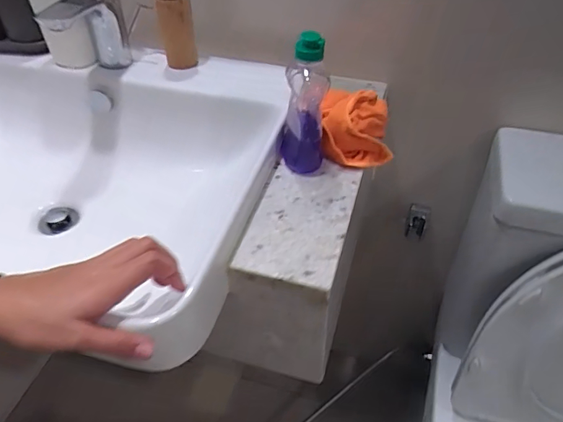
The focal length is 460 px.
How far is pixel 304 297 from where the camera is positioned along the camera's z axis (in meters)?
0.464

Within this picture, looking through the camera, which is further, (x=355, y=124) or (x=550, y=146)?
(x=550, y=146)

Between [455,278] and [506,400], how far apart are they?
0.219 meters

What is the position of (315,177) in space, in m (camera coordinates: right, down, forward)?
(0.042, -0.041, 0.566)

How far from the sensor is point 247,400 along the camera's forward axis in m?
1.282

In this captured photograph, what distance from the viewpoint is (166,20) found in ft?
2.193

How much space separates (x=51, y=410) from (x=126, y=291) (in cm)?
97.0

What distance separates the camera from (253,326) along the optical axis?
0.531 metres

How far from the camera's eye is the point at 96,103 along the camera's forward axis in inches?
27.41

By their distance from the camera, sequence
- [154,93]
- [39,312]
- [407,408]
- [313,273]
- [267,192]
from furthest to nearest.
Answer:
[407,408]
[154,93]
[267,192]
[313,273]
[39,312]

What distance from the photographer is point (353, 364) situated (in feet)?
4.308

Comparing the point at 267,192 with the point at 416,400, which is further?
the point at 416,400

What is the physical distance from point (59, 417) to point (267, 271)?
0.971 metres

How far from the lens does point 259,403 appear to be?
1272 mm

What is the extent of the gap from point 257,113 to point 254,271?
261mm

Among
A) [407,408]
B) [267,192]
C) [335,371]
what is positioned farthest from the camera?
[335,371]

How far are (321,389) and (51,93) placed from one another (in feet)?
3.184

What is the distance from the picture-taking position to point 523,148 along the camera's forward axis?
0.695 m

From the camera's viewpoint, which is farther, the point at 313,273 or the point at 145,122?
the point at 145,122

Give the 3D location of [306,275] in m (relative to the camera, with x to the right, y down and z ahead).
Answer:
(0.025, 0.064, 0.458)

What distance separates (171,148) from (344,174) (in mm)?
265

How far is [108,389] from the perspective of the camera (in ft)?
3.806

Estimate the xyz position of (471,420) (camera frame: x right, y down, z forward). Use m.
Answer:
(0.335, 0.369, 0.810)
